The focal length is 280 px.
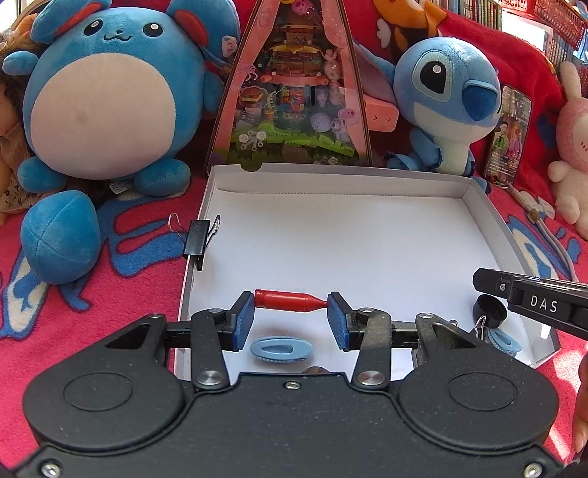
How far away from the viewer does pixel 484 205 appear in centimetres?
26.2

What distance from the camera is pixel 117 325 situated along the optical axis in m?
0.166

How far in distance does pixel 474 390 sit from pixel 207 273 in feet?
0.621

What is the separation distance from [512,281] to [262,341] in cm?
16.4

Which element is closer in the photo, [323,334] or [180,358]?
[180,358]

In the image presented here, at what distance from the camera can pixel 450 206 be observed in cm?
28.8

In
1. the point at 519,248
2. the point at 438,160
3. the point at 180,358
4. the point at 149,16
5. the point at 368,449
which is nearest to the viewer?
the point at 368,449

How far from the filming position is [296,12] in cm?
17.5

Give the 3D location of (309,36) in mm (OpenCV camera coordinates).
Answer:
(15, -172, 197)

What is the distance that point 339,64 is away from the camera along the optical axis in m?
0.210

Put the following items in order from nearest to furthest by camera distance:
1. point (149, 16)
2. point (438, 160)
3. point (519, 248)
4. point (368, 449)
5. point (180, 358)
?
1. point (368, 449)
2. point (180, 358)
3. point (149, 16)
4. point (519, 248)
5. point (438, 160)

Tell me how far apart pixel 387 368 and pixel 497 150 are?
0.443 m

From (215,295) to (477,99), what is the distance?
303mm

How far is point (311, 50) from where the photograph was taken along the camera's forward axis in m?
0.210

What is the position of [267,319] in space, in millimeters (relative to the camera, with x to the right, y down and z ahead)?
(-17, 62, 186)

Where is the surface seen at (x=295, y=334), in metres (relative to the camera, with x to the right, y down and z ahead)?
(0.002, 0.071, 0.181)

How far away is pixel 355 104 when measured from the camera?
0.231m

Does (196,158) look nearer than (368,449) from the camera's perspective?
No

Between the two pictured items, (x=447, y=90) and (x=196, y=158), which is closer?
(x=447, y=90)

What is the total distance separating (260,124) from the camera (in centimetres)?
26.0

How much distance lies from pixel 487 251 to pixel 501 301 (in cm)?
6.3

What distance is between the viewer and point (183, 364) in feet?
0.438

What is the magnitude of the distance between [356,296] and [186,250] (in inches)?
5.15
